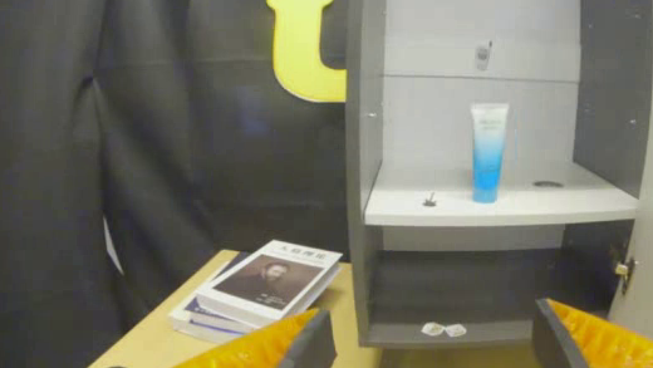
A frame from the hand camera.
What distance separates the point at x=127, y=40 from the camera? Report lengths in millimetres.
roughly 709 millimetres
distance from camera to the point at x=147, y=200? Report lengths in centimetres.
roughly 79.6 centimetres
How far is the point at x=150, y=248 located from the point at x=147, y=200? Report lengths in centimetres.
roughly 12.6 centimetres
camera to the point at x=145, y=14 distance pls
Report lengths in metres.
roughly 0.693 metres
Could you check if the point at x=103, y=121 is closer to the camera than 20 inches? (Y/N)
N
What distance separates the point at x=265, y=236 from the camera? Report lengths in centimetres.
roughly 77.5 centimetres
